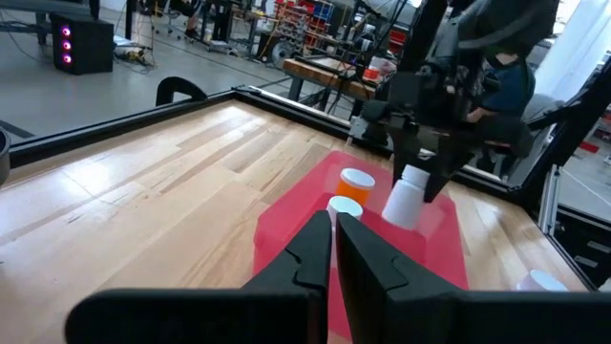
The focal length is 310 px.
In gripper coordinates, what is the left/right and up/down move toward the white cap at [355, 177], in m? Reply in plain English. You'd move 0.050m to the right and 0.082m down.
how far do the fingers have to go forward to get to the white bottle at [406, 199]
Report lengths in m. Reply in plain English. 0.224m ahead.
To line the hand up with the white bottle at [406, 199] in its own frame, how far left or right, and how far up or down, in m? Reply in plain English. Go 0.100m to the right and 0.090m down.
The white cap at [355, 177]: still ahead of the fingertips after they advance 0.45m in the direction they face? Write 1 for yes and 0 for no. 0
